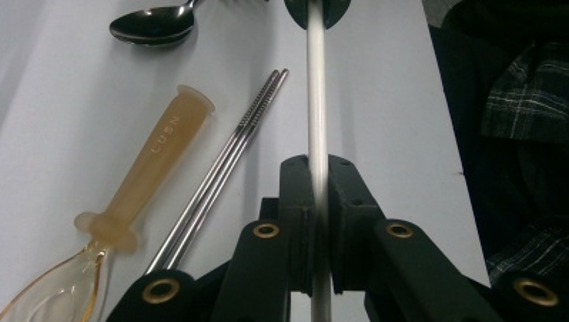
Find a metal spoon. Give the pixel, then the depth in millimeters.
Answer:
[151,26], 171 millimeters

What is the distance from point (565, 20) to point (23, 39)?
402 mm

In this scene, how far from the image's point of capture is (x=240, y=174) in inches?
6.04

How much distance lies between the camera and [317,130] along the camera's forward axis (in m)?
0.092

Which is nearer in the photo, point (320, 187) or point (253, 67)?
point (320, 187)

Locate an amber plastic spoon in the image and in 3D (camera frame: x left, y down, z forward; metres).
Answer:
(151, 161), at (0.060, 0.000, 0.139)

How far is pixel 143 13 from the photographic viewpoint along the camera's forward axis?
0.582ft

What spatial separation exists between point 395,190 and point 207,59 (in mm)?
126

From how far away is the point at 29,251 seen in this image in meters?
0.136

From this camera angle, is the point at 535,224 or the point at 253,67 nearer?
the point at 253,67

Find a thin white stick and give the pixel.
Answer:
(315,97)

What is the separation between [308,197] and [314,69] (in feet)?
0.123

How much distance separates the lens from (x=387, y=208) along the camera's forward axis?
151mm

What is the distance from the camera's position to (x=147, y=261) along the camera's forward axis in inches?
5.39

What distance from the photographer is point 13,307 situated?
12.8cm

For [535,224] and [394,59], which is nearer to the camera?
[394,59]

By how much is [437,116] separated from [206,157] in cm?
12.8

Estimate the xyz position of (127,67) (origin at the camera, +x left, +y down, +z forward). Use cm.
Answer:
(8.7, -5.2, 17.2)

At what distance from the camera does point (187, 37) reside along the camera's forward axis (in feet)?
0.597

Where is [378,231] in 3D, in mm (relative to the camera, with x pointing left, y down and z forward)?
(-21, 16, 69)
